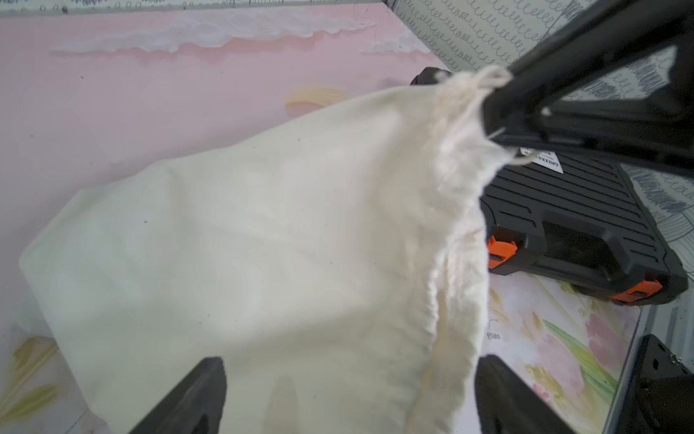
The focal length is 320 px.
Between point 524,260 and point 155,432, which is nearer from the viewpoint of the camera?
point 155,432

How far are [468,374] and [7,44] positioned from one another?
1.657 ft

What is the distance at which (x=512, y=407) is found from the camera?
78 mm

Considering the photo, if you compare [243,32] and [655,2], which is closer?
[655,2]

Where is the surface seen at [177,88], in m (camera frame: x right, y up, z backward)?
(-0.204, 0.146, -0.381)

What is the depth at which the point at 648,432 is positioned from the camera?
0.356m

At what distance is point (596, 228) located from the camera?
0.405 meters

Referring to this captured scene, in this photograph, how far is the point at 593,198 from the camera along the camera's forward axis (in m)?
0.438

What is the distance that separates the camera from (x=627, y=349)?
42.5cm

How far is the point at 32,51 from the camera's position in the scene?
13.26 inches

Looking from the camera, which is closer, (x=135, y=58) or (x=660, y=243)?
(x=135, y=58)

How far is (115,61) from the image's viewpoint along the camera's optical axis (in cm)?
36.7

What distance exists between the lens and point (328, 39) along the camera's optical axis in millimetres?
546

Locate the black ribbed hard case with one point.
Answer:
(582, 220)

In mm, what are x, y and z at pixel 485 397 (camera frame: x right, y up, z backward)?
(39, -47, -93)

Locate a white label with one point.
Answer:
[543,159]

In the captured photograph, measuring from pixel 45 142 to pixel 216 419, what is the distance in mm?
336

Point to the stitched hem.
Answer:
(453, 260)

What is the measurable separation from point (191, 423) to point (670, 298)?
0.579 meters

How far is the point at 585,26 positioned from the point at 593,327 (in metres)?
0.460
